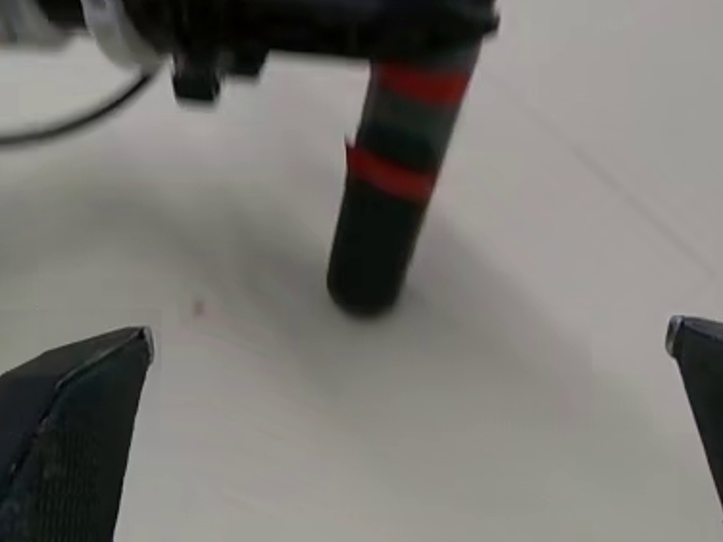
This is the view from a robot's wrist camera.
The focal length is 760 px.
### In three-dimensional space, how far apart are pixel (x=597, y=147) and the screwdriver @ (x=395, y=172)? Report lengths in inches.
approximately 8.0in

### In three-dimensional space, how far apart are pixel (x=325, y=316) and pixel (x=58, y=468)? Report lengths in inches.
approximately 9.3in

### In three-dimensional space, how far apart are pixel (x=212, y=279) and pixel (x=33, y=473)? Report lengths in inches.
approximately 9.7in

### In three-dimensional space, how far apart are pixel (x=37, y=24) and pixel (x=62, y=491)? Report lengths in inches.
approximately 7.9in

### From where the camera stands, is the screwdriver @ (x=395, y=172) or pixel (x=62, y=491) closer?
pixel (x=62, y=491)

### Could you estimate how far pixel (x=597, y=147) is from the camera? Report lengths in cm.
approximately 41.4cm

